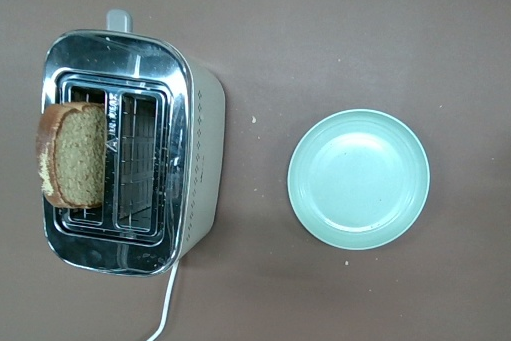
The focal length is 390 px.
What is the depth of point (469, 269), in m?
0.591
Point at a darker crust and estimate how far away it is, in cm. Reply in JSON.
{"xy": [56, 112], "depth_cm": 35.1}
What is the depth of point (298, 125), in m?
0.555
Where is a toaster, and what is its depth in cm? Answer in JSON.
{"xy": [162, 101], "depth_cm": 38.0}
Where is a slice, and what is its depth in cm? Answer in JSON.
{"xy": [71, 134], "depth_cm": 36.6}
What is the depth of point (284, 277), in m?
0.606
